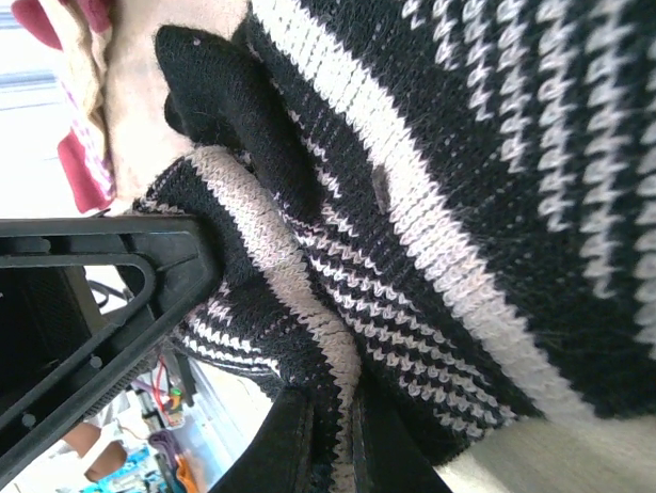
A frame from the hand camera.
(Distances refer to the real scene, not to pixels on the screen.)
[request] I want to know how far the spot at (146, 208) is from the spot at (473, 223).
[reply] 73 mm
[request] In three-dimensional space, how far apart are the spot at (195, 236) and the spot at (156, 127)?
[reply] 139 mm
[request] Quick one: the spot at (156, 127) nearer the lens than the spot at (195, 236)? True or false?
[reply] false
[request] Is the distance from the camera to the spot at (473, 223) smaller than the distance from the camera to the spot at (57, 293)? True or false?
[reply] true
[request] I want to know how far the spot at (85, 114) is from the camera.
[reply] 297 mm
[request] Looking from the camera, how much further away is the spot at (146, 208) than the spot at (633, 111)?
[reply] 54 mm
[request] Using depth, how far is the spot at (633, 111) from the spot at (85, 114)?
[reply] 337 mm
